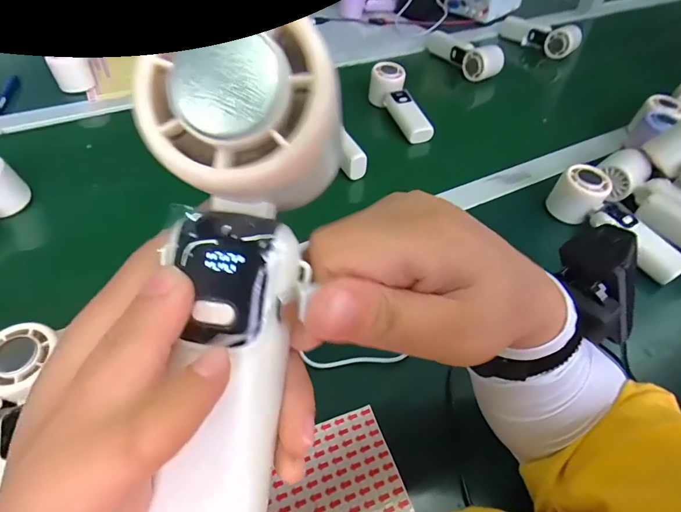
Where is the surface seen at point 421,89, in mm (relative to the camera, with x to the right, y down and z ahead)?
(191, -393, 942)

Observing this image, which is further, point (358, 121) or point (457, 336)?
point (358, 121)

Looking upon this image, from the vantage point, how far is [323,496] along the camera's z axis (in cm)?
30.2

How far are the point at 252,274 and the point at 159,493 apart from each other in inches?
2.83

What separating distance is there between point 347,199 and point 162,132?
18.87 inches

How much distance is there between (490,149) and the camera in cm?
85.4

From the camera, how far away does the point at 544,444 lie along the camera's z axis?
0.268 m

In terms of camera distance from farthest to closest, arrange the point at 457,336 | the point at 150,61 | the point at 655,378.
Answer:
the point at 655,378
the point at 457,336
the point at 150,61

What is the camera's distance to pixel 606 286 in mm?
202

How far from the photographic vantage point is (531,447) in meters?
0.276

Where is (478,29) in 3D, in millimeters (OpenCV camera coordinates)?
(351, -574, 1015)

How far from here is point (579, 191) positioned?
19.24 inches

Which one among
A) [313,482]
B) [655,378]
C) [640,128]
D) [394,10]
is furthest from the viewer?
[394,10]

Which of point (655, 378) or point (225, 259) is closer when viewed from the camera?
point (225, 259)

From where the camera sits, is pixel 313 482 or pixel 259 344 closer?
pixel 259 344

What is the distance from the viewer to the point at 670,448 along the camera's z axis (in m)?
0.208

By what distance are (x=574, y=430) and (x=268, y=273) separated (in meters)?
0.244

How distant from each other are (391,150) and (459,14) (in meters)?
0.589

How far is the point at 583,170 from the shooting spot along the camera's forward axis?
0.495m

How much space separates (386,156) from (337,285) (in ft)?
1.959

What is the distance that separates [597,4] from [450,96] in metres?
0.644

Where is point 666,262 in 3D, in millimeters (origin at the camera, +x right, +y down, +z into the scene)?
(361, 7, 442)

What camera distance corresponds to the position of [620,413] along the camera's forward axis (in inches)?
9.62
